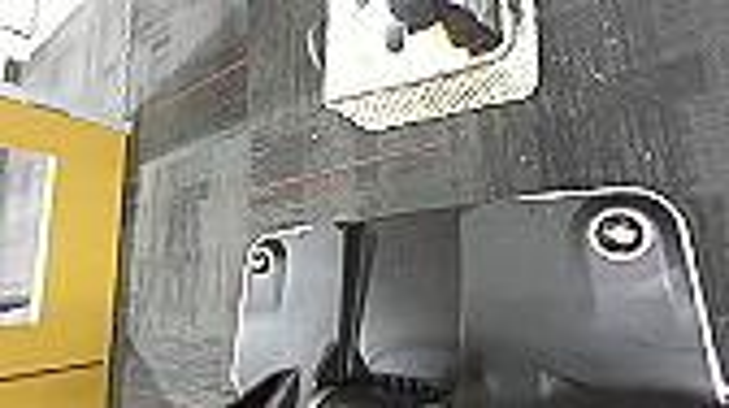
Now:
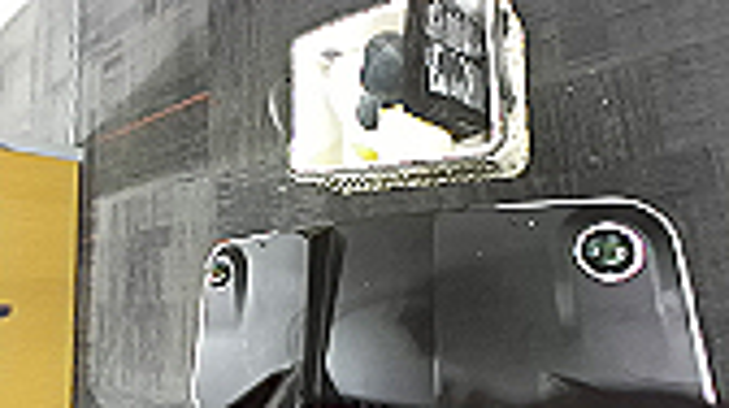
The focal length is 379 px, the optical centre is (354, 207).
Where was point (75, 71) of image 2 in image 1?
[123, 56]
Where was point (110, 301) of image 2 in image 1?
[151, 255]
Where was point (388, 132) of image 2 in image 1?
[413, 53]
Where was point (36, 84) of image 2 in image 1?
[89, 71]
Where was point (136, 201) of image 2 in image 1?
[178, 162]
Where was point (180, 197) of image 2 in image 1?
[219, 153]
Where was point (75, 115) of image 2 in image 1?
[123, 93]
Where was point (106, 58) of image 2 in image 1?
[153, 41]
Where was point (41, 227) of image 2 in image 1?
[91, 188]
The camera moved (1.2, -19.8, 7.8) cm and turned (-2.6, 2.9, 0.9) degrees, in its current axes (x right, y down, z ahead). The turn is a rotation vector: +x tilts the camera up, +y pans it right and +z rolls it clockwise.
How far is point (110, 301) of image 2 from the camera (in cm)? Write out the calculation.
Same point in image 1: (151, 255)
Lens distortion: small
With the camera's turn undone = (151, 255) rotated by (2.6, -2.9, -0.9) degrees = (127, 242)
Parallax in y = 242 - 301 = -59 px
Pixels from centre = 242 - 207 = 35 px
Depth = (focal length * move down - pixels from centre * move ahead) / parallax = (379 * (-19.8) - 35 * 7.8) / (-59) = (-7504.2 - 273) / (-59) = -7777.2 / (-59) = 131.8 cm
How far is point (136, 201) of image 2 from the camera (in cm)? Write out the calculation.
Same point in image 1: (178, 162)
Lens distortion: small
With the camera's turn undone = (178, 162) rotated by (2.6, -2.9, -0.9) degrees = (152, 146)
Parallax in y = 146 - 201 = -55 px
Pixels from centre = 146 - 207 = -61 px
Depth = (focal length * move down - pixels from centre * move ahead) / parallax = (379 * (-19.8) - (-61) * 7.8) / (-55) = (-7504.2 - (-475.8)) / (-55) = -7028.4 / (-55) = 127.8 cm
